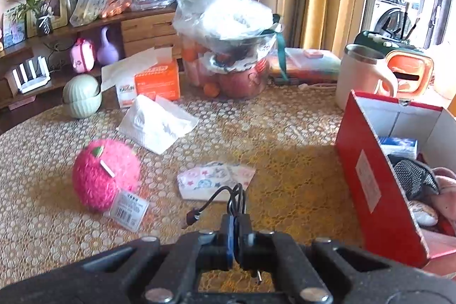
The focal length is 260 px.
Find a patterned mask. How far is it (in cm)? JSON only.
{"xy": [211, 180], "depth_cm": 36.3}
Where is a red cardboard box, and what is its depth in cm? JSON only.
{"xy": [377, 185], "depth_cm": 26.6}
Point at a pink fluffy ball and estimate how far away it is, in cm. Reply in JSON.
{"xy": [106, 178], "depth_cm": 28.6}
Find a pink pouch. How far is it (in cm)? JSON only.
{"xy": [455, 200], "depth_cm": 24.5}
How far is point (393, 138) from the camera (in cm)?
37.2
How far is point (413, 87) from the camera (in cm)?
54.3
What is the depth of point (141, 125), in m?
0.443
